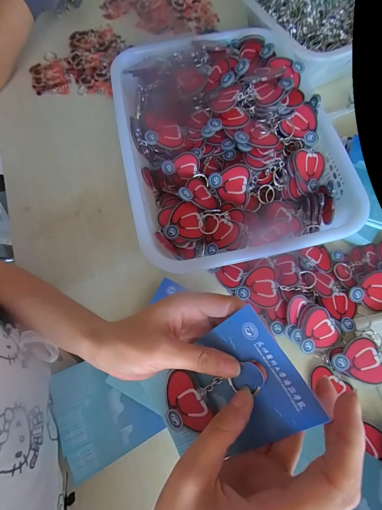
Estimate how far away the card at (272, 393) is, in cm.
17.3
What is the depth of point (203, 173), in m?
0.29
